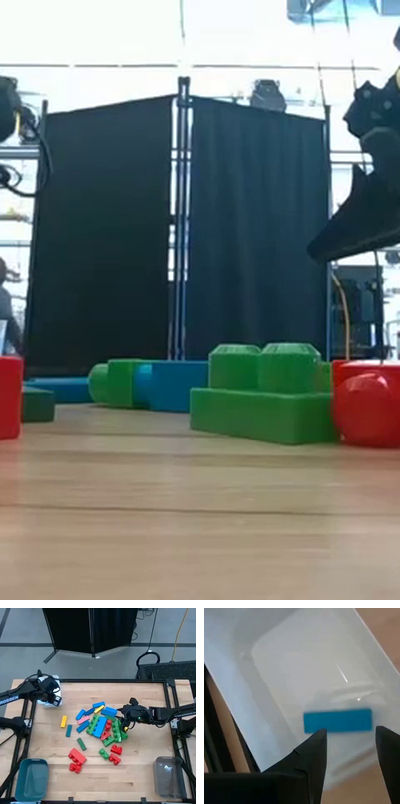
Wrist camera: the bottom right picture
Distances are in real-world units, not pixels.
Prompt: How far is the spot at (228, 776) to the spot at (237, 666)?
Response: about 189 millimetres

Prompt: Let me know the depth of the spot at (253, 626).
Response: about 223 millimetres

Prompt: Which object lies further away from the lens, the spot at (228, 776) or the spot at (237, 666)?
Response: the spot at (237, 666)

Prompt: What depth does the camera see the spot at (276, 712) at?
Response: about 229 millimetres

Prompt: How far is the thin blue bar at (338, 721) to the spot at (241, 722)?
Response: about 95 millimetres

Prompt: Of the spot at (241, 722) and the thin blue bar at (338, 721), is the latter farther from the camera? Yes or no?
Response: yes

Prompt: Estimate how far from the lens the spot at (348, 721) is.
Response: about 185 millimetres

Prompt: Tell me the distance from the viewpoint to the spot at (231, 706).
Response: about 161 millimetres

